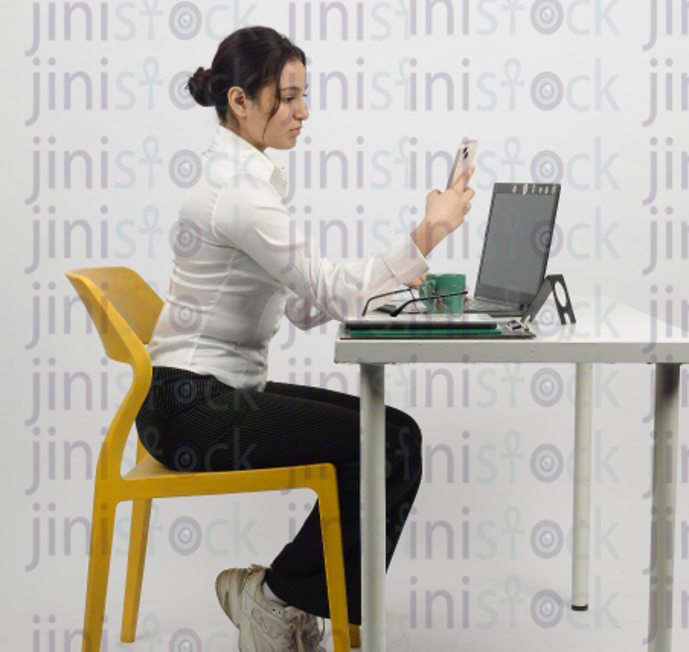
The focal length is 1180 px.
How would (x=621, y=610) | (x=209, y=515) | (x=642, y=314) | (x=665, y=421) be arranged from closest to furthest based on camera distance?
(x=665, y=421) → (x=642, y=314) → (x=621, y=610) → (x=209, y=515)

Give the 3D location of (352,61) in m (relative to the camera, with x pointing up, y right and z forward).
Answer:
(0.74, 0.02, 3.29)

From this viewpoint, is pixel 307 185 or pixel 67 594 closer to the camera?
pixel 67 594

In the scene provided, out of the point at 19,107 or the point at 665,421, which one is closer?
the point at 665,421

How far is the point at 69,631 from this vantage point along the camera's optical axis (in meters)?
2.49

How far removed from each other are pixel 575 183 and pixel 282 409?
1.57 m

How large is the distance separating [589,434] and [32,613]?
129 centimetres

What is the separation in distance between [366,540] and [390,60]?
1.84m

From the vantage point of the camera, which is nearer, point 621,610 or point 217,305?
point 217,305

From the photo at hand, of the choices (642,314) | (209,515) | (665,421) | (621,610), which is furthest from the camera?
(209,515)

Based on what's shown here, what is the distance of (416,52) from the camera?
3302 millimetres

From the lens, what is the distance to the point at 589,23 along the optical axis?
331 centimetres

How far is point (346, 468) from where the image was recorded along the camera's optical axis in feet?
6.86

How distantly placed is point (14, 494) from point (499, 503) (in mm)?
1340

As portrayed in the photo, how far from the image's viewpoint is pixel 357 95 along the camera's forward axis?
10.8 feet

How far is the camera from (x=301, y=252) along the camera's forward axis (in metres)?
2.02

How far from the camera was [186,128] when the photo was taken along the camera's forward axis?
3306 millimetres

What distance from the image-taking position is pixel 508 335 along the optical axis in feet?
5.89

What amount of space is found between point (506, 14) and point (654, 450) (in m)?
1.84

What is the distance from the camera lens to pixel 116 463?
2.02 meters

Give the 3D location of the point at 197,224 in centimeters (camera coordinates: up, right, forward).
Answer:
(18, -26, 211)

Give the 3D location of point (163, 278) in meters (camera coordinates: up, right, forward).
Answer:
(0.13, -0.50, 3.30)

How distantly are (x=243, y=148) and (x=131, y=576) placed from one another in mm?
917
